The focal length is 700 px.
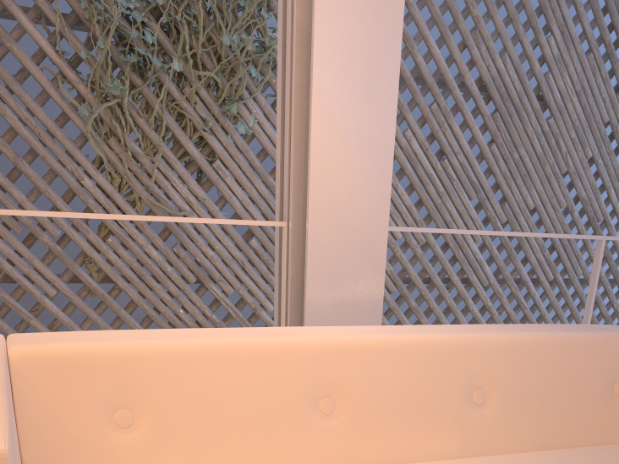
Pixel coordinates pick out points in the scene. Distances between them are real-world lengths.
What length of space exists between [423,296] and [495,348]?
7.88ft

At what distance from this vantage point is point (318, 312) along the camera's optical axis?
1259 millimetres

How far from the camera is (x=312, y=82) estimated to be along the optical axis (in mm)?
1254

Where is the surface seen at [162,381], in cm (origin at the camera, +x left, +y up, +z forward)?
(16, -15, 77)

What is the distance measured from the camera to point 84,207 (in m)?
4.01

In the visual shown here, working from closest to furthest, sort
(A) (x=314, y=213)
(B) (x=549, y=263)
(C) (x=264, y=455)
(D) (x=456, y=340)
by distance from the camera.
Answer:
(C) (x=264, y=455), (D) (x=456, y=340), (A) (x=314, y=213), (B) (x=549, y=263)

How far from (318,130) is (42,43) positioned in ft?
5.30

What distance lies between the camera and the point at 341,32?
1.27 m

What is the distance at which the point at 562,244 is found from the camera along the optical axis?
3.73 meters

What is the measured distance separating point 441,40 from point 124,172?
146cm

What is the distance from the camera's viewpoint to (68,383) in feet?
2.42

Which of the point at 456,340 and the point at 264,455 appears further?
the point at 456,340

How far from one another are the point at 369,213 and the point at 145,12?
1679mm

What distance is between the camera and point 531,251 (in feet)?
11.9

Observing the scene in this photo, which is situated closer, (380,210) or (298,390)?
(298,390)

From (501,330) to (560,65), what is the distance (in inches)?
112

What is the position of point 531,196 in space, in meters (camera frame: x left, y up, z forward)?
(-1.03, 0.15, 3.60)

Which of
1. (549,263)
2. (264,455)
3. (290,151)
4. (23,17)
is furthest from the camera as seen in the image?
(549,263)

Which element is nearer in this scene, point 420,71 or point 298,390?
point 298,390

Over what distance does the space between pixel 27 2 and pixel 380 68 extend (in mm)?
3097

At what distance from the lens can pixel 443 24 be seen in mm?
3312

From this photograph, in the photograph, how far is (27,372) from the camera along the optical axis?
2.39ft

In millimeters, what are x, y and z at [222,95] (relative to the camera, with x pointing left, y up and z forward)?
(302, 432, 2842)
